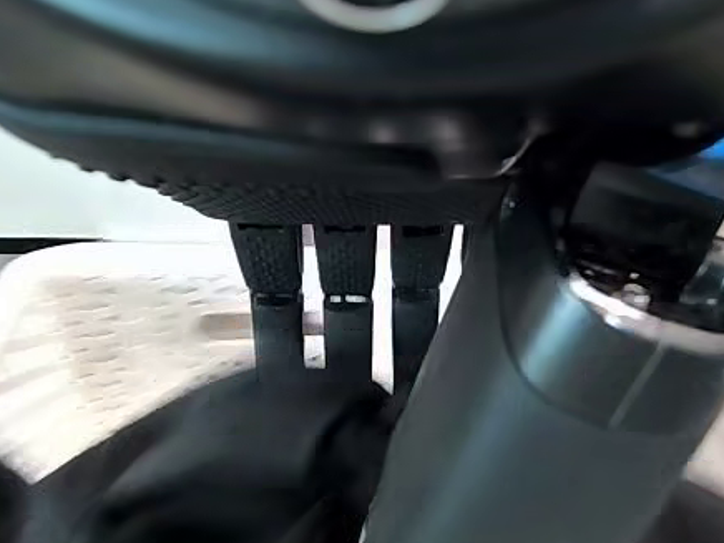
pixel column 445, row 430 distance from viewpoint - 0.073 meters
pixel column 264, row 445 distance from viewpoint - 0.124 meters
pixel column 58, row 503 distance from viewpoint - 0.129 meters
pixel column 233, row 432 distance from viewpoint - 0.126 meters
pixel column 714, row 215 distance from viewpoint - 0.060 meters
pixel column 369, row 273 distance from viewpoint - 0.129 meters
